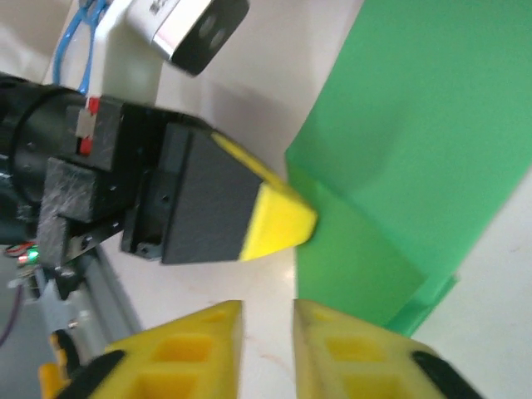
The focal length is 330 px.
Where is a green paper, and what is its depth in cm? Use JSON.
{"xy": [414, 135], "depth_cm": 13.9}
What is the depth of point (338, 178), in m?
0.16
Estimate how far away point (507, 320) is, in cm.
11.0
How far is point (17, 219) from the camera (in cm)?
15.4
